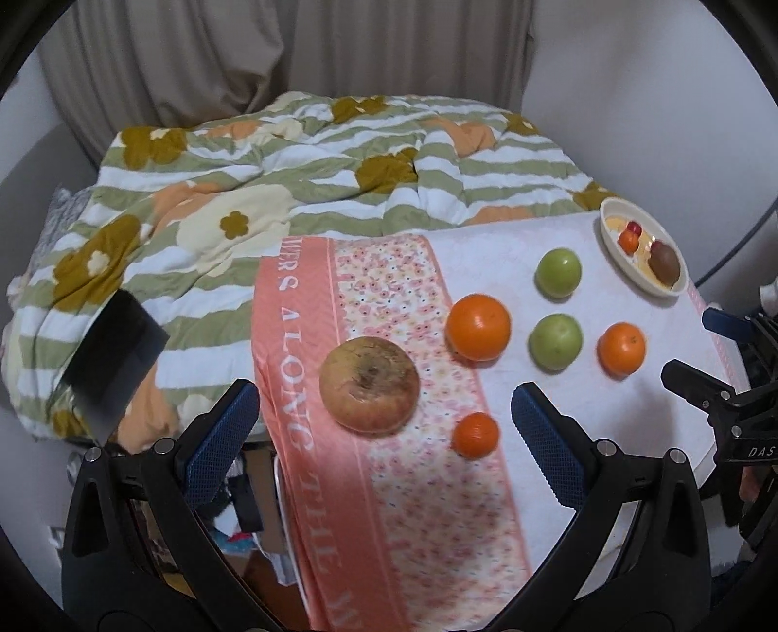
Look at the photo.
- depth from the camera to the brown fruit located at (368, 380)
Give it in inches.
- 7.4 inches
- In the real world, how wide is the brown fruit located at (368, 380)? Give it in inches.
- 2.7 inches
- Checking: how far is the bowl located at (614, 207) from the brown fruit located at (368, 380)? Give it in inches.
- 19.2 inches
